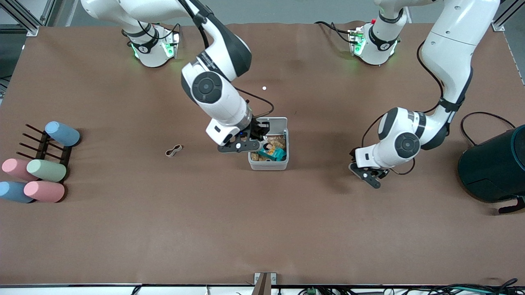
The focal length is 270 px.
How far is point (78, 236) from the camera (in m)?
1.03
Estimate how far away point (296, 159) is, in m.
1.12
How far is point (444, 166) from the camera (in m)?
1.10
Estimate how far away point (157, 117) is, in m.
1.21
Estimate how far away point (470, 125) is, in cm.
116.6
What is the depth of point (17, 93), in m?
1.26
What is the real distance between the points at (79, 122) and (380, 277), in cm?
138.6
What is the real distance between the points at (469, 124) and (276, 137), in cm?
84.4
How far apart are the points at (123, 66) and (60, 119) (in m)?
0.37
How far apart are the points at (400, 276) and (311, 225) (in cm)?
35.2
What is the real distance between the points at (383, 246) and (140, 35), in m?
1.28
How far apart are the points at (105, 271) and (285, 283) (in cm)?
65.6
